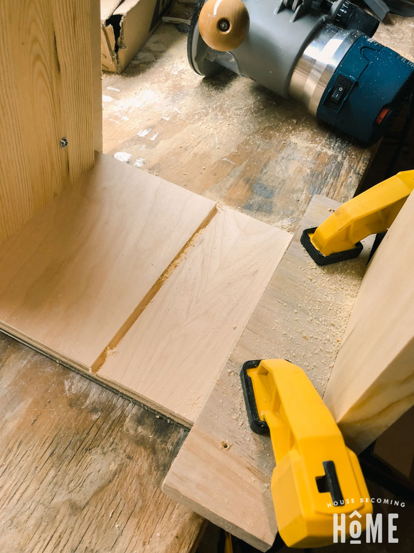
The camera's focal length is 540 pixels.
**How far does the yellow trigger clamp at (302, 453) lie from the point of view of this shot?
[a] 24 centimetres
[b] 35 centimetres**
b

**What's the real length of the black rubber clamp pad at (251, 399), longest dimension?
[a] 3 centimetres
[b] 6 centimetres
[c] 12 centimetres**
b

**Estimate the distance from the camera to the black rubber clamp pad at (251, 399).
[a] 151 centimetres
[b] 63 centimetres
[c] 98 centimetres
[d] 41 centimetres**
d

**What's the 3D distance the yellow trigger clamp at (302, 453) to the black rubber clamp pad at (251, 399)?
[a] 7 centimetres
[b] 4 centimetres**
a

